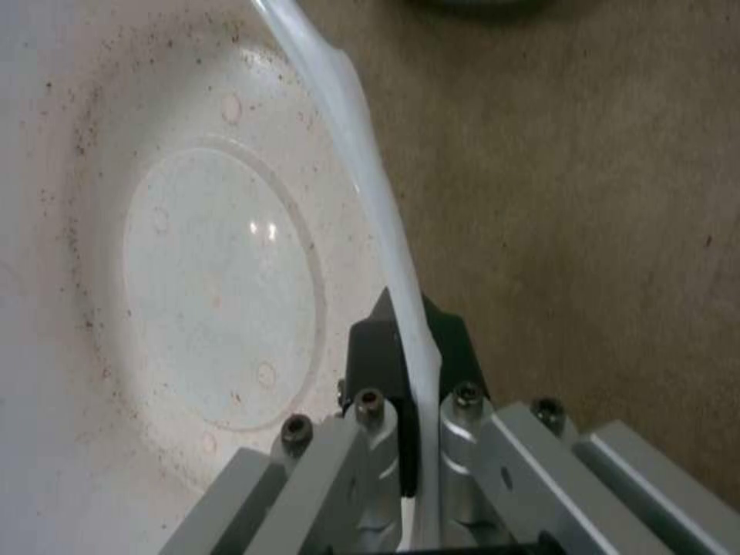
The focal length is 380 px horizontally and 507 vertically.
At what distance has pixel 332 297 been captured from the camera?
169 mm

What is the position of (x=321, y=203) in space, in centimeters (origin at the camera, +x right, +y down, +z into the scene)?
(-2.0, -2.4, 16.3)

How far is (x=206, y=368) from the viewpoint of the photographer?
19.2 cm

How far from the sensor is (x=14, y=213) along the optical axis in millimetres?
170

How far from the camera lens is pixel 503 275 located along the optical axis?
0.714 m

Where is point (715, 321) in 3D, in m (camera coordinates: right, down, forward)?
(0.555, 0.054, 0.592)

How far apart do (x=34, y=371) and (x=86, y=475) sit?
1.88 inches

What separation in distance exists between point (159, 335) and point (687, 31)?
0.773 meters

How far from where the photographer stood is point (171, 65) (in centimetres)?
16.2

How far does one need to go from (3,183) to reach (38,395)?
7.9 centimetres

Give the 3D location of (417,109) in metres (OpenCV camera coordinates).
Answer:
(0.097, -0.250, 0.748)

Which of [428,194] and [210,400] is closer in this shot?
[210,400]

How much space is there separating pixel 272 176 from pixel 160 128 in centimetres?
5.8

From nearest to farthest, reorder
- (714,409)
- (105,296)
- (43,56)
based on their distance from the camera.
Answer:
(43,56) → (105,296) → (714,409)

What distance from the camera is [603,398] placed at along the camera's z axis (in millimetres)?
665

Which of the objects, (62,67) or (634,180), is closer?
(62,67)

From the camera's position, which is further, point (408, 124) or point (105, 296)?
point (408, 124)

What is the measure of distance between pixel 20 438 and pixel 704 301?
822 millimetres

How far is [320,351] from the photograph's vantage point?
17.4 centimetres

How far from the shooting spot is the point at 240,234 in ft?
0.577

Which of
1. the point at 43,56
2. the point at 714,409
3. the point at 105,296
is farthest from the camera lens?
the point at 714,409

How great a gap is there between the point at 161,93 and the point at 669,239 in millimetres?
732

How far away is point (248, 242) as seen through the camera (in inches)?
6.90
